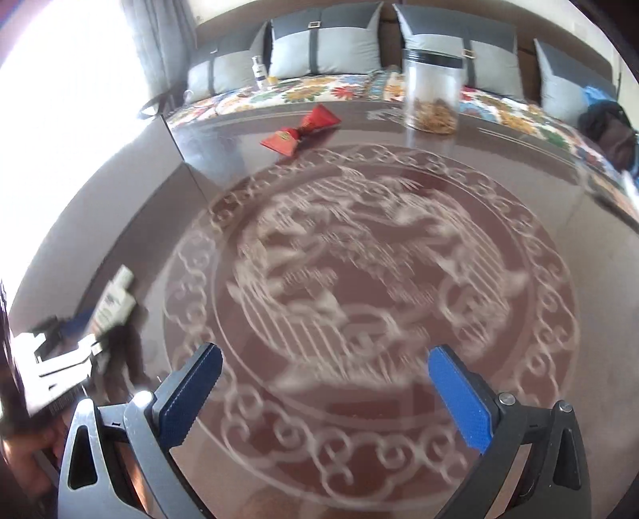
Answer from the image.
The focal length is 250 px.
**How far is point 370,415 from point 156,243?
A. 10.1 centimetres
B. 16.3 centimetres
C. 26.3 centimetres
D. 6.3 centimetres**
C. 26.3 centimetres

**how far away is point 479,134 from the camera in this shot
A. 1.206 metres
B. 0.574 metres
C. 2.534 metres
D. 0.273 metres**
D. 0.273 metres

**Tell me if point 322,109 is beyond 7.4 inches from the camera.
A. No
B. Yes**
B. Yes

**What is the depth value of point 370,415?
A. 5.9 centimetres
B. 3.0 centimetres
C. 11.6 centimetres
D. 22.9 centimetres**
C. 11.6 centimetres

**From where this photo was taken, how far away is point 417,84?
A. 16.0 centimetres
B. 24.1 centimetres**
B. 24.1 centimetres

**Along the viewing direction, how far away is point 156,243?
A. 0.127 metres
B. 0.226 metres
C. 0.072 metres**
B. 0.226 metres

